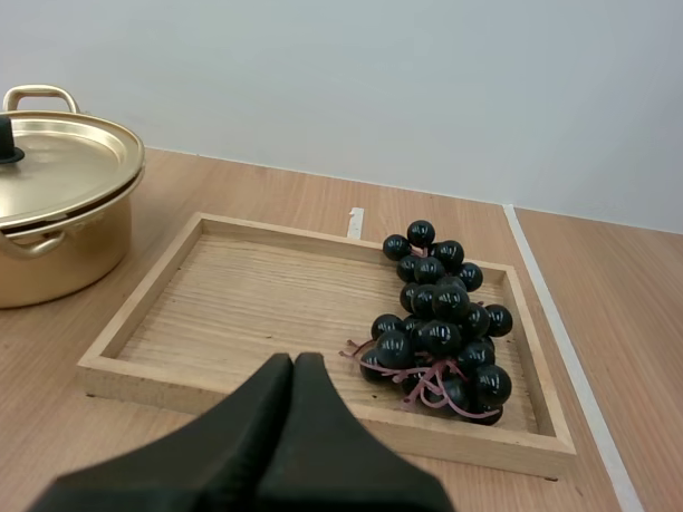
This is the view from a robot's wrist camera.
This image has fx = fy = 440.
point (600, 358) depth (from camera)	307 millimeters.
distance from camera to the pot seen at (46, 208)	246 millimeters.
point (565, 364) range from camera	299 millimeters.
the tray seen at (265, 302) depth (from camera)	301 millimeters.
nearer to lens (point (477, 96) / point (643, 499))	Point (643, 499).
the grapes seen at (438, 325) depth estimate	230 millimeters.
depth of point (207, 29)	410 millimeters.
